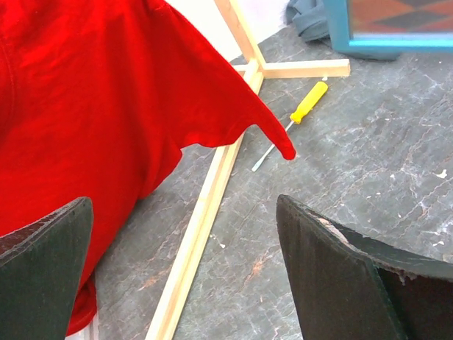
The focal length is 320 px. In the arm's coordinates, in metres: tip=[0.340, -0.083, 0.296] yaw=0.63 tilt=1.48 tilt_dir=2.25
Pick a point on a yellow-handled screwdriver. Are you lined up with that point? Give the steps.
Yellow-handled screwdriver: at (318, 91)
Where the gripper would land if it went straight down: (313, 300)
Offset right in the image ≈ 0.071 m
Offset up in the image ≈ 0.265 m
Image right, in the arm's axes = (cos(yaw), sin(yaw)) = (cos(0.63), sin(0.63)) = (0.808, 0.589)
Image up, in the arm's axes = (-sin(yaw), cos(yaw)) = (-0.589, 0.808)
Move = offset right × image right + offset up × image up = 0.071 × (0.808, 0.589) + 0.265 × (-0.589, 0.808) = (-0.099, 0.256) m
Goal = tip + move = (0.340, -0.083) + (-0.099, 0.256) = (0.241, 0.173) m
Distance to move = √((-0.099)² + 0.256²) = 0.274 m
Lined up (within 0.02 m)? 0.274 ≥ 0.02, so no
